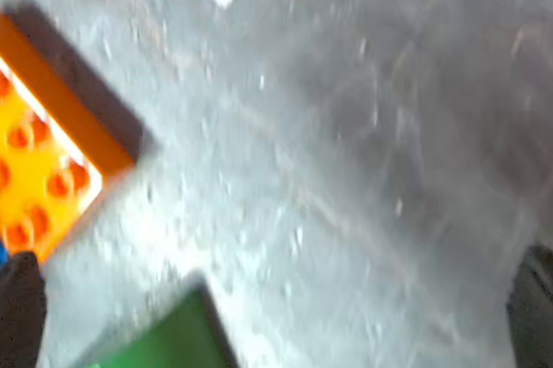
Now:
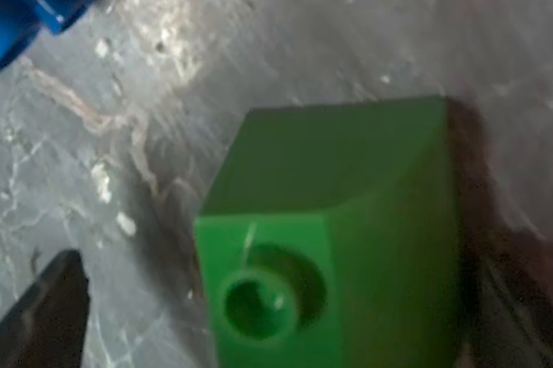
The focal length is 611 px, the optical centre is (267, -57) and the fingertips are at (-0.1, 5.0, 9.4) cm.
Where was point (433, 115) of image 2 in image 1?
[182, 292]
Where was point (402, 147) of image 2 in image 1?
[160, 314]
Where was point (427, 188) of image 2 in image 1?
[176, 329]
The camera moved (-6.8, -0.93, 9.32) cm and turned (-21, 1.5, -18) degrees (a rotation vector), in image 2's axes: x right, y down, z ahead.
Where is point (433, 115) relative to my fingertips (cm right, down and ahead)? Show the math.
In image 1: (182, 292)
Lens distortion: small
Without the rotation = (182, 292) rotated by (21, -1.5, 18) degrees = (116, 2)
Shift in x = 116 - 433 = -317 px
Pixels from centre = 116 - 267 = -151 px
Depth = (focal length * move right - pixels from centre * move ahead) / shift = (611 * (-6.8) - (-151) * 9.32) / (-317) = (-4154.8 - (-1407.32)) / (-317) = -2747.48 / (-317) = 8.7 cm
Right of the camera = (x - centre x) * depth / focal length = (433 - 267) * 8.7 / 611 = 2.4 cm
Down from the camera = (y - centre y) * depth / focal length = (115 - (-57)) * 8.7 / 611 = 2.4 cm
Offset = (right, down, depth) - fingertips = (2.4, 2.4, 8.7) - (-0.1, 5.0, 9.4) = (2.5, -2.6, -0.7) cm
Between the fingers? no
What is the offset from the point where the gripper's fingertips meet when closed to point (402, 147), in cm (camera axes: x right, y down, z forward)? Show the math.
In image 1: (160, 314)
Lens distortion: small
Without the rotation = (160, 314) rotated by (21, -1.5, 18) degrees = (93, 13)
Shift in x = 93 - 402 = -309 px
Pixels from centre = 93 - 267 = -174 px
Depth = (focal length * move right - pixels from centre * move ahead) / shift = (611 * (-6.8) - (-174) * 9.32) / (-309) = (-4154.8 - (-1621.68)) / (-309) = -2533.12 / (-309) = 8.2 cm
Right of the camera = (x - centre x) * depth / focal length = (402 - 267) * 8.2 / 611 = 1.8 cm
Down from the camera = (y - centre y) * depth / focal length = (147 - (-57)) * 8.2 / 611 = 2.7 cm
Offset = (right, down, depth) - fingertips = (1.8, 2.7, 8.2) - (-0.1, 5.0, 9.4) = (1.9, -2.3, -1.2) cm
Between the fingers? no
